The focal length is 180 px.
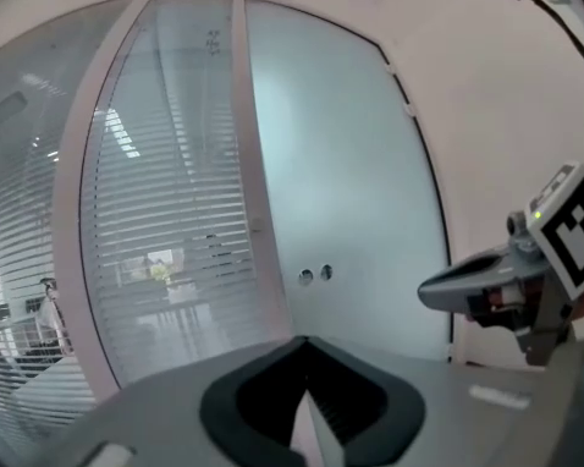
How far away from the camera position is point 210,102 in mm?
382

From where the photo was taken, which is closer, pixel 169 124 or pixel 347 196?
pixel 169 124

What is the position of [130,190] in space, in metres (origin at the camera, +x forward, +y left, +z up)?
(0.299, 0.322, 0.091)

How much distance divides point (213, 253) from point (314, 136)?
1.387 ft

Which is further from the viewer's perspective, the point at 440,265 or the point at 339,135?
the point at 440,265

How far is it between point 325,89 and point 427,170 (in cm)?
57.0

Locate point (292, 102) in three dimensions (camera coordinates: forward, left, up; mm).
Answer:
(495, 0, 396)

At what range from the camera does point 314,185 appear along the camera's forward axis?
1.580 ft

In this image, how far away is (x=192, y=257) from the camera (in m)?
0.334

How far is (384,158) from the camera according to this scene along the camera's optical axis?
60.8cm

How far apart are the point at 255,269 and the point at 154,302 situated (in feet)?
0.699

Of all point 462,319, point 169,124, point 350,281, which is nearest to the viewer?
point 169,124

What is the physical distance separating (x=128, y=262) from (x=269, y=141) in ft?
1.371

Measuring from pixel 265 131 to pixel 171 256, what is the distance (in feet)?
1.223

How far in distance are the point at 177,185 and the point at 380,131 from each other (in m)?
0.705

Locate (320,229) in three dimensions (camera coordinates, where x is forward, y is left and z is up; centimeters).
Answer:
(47.0, -7.4, 1.2)

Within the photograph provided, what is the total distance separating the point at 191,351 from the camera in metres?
0.302

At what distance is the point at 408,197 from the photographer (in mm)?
631

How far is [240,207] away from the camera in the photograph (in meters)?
0.382

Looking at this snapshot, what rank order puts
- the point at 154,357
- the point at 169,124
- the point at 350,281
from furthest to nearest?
the point at 350,281, the point at 169,124, the point at 154,357

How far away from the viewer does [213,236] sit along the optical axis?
35.4 cm

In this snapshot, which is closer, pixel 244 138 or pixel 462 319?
pixel 244 138

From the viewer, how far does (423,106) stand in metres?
0.755
